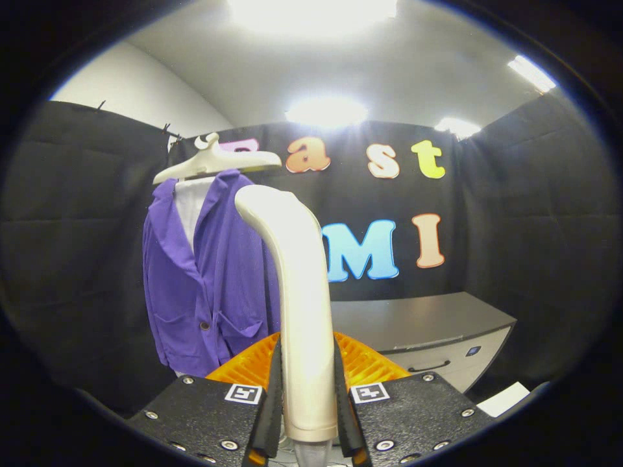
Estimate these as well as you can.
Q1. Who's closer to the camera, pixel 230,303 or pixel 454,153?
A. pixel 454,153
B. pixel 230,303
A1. B.

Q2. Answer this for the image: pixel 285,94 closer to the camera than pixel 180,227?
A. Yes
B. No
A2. B.

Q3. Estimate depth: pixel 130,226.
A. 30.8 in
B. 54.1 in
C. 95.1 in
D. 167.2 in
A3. A.

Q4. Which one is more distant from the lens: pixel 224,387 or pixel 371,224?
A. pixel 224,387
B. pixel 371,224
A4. B.

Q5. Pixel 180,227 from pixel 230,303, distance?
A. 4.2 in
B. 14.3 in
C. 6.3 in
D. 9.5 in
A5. D.

